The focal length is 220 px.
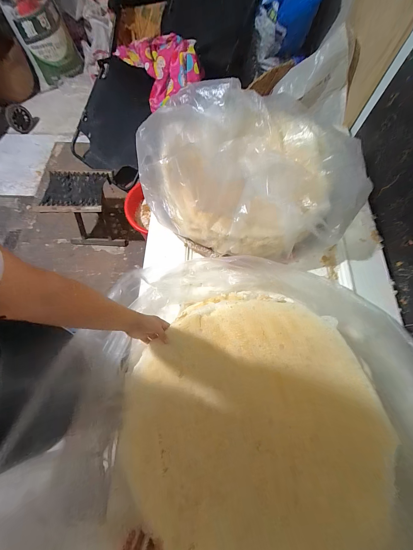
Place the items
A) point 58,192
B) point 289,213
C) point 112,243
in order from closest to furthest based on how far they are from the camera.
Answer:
point 289,213
point 58,192
point 112,243

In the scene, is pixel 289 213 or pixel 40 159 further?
pixel 40 159

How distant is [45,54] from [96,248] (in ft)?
4.71

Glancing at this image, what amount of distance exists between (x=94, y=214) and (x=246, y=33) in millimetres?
1309

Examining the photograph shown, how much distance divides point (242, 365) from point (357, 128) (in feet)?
3.48

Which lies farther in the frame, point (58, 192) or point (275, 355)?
point (58, 192)

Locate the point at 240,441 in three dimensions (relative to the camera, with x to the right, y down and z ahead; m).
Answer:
(0.072, 0.356, 0.480)

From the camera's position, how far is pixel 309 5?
1058 millimetres

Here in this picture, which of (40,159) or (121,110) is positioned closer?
(121,110)

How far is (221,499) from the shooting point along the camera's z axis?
44.8cm

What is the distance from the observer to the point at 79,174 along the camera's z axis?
3.512 feet

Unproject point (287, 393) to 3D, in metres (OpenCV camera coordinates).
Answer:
(0.178, 0.260, 0.492)

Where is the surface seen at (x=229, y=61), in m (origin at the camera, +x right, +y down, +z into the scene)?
(0.151, -1.373, 1.444)

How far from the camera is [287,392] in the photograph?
492 mm

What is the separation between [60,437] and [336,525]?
1.967 feet

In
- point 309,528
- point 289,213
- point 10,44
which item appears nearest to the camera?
point 309,528

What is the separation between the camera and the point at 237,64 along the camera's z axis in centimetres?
142.7

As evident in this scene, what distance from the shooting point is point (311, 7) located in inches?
42.22

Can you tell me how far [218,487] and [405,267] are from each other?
2.425 feet

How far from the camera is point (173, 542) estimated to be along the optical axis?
42.4 cm

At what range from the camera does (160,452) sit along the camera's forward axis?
1.559 ft

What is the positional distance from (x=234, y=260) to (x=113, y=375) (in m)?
0.45

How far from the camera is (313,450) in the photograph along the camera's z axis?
464 millimetres
